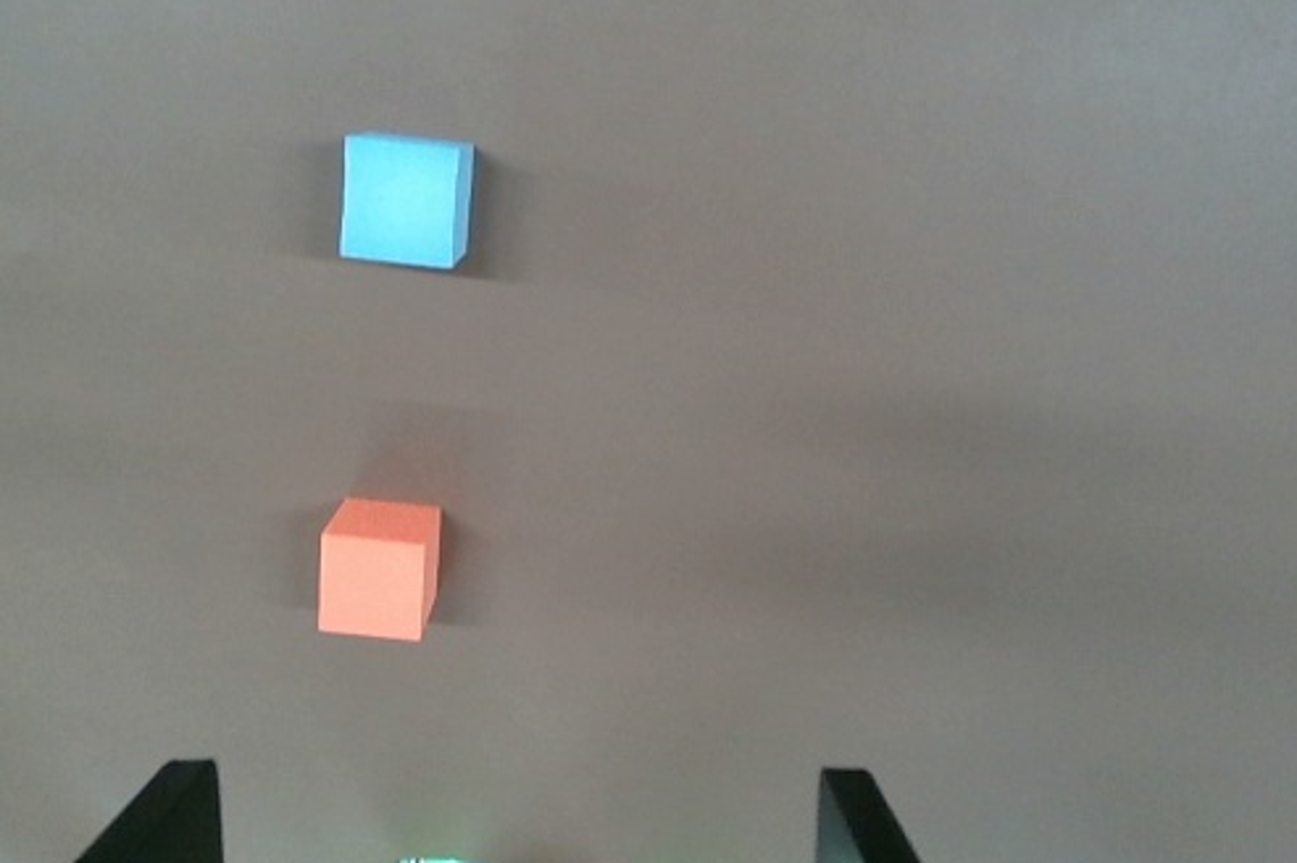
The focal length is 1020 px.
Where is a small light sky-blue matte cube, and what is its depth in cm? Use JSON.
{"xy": [406, 180], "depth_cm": 52.1}
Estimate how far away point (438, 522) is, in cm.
63.2
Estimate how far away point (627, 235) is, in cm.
59.0
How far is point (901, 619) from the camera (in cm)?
66.1
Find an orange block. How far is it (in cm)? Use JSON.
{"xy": [382, 545], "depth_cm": 58.8}
